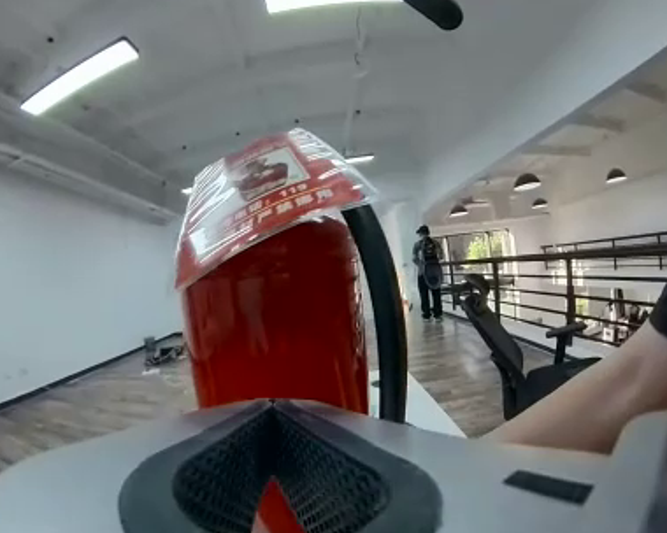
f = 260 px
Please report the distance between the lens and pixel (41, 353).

2.125 meters

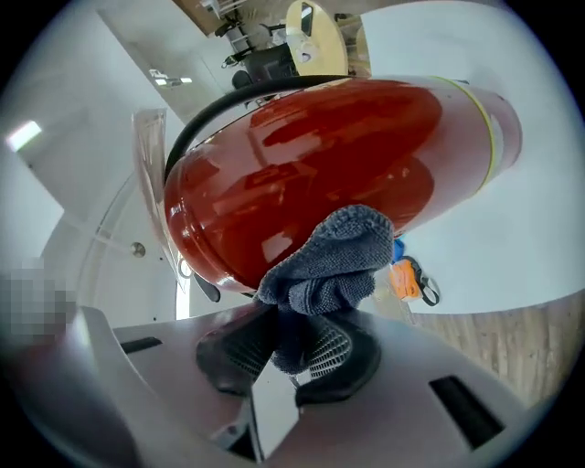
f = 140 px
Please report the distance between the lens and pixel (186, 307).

1.419 meters

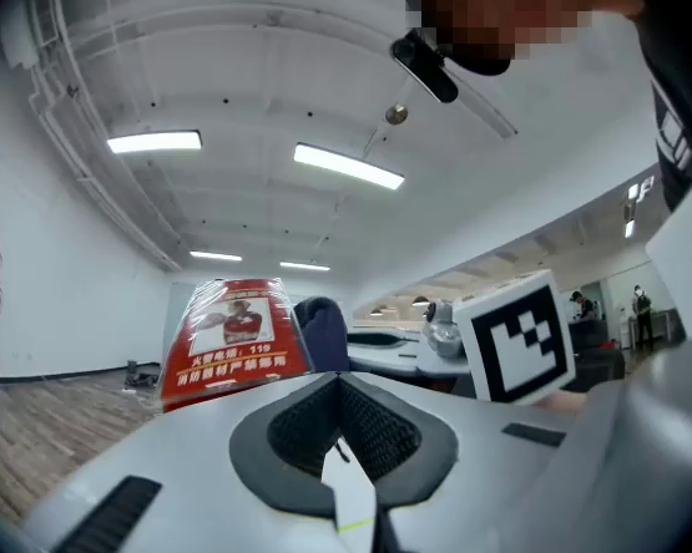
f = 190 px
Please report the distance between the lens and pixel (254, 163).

2.730 meters

